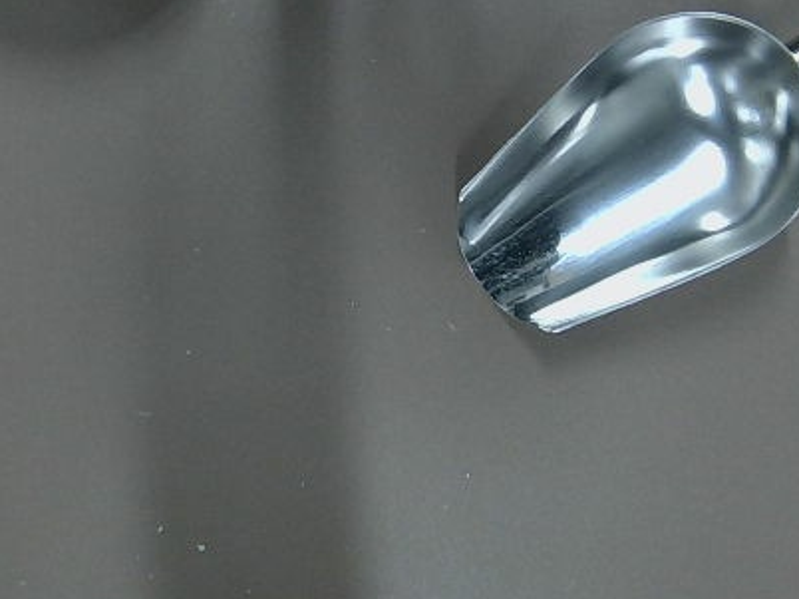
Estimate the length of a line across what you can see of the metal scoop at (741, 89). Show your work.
Physical span: about 8.7 cm
Edge pixels: (705, 12), (798, 212)
Span in pixels = sqrt((798 - 705)^2 + (212 - 12)^2) = 221 px
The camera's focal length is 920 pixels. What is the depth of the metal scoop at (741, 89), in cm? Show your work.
Distance = focal length * physical span / span in pixels = 920 * 8.7 / 221 = 36.2 cm
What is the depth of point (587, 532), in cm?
38.5
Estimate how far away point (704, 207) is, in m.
0.368
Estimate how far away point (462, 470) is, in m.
0.390
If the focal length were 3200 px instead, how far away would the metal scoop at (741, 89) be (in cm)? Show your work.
Distance = focal length * physical span / span in pixels = 3200 * 8.7 / 221 = 126.0 cm
